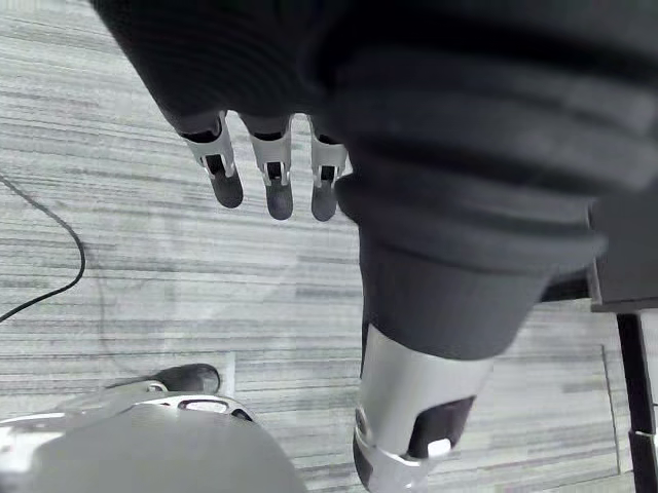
### Which one's nearer, the point at (55, 314) or the point at (461, 345)?
1) the point at (461, 345) 2) the point at (55, 314)
1

### Give an estimate of the distance between the point at (55, 314) and the point at (71, 241).
1) 76 mm 2) 127 mm 3) 45 mm
2

### I'm trying to figure out how much farther back the point at (172, 313) is than the point at (170, 49). Any idea?
1) 499 mm 2) 273 mm
1

### how far away is the point at (452, 420) from the camera in this shot
1) 80 mm 2) 17 mm 3) 173 mm 4) 37 mm
1

### camera to the point at (71, 241) distance pls
1) 545 mm 2) 842 mm
1

### Depth estimate for the point at (5, 166), please.
1) 764 mm 2) 521 mm 3) 1121 mm 4) 1644 mm
2

